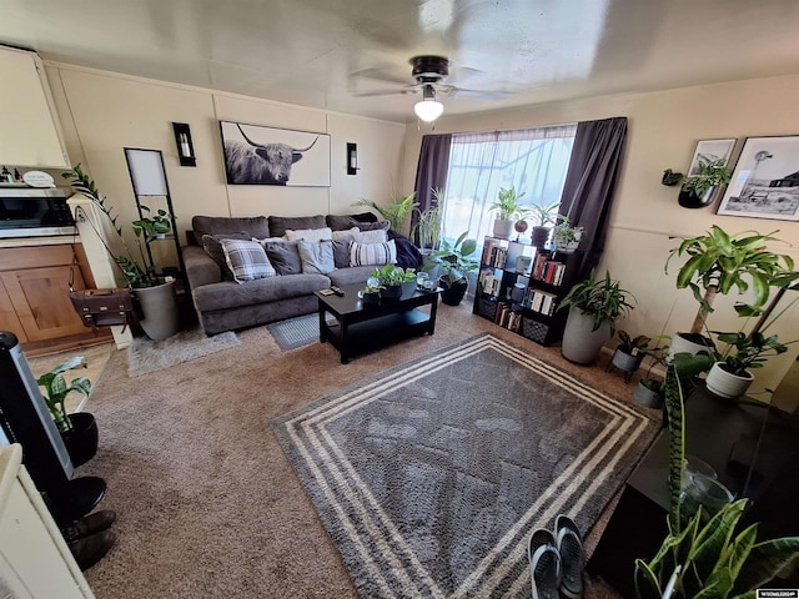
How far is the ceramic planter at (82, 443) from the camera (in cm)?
156.5
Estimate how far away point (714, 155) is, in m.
2.127
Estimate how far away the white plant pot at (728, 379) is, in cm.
157.2
